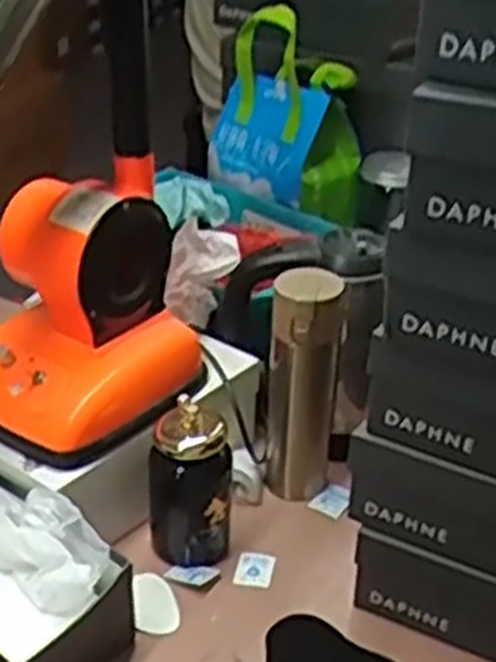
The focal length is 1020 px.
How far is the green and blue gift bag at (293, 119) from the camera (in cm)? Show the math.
Edge pixels: (284, 3), (284, 205)
Actual span across the view ≈ 25.7 cm
Span in the image = 205 - 3 = 202 px
Distance from the camera = focal length * actual span / span in the image = 1020 * 25.7 / 202 = 129.8 cm
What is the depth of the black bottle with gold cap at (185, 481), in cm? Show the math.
Edge pixels: (185, 394), (185, 567)
Actual span across the view ≈ 16.3 cm
Span in the image = 567 - 394 = 173 px
Distance from the camera = focal length * actual span / span in the image = 1020 * 16.3 / 173 = 96.1 cm
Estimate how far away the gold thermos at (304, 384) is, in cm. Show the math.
Edge pixels: (311, 267), (296, 501)
Actual span across the view ≈ 23.6 cm
Span in the image = sqrt((311 - 296)^2 + (501 - 267)^2) = 234 px
Distance from the camera = focal length * actual span / span in the image = 1020 * 23.6 / 234 = 102.9 cm
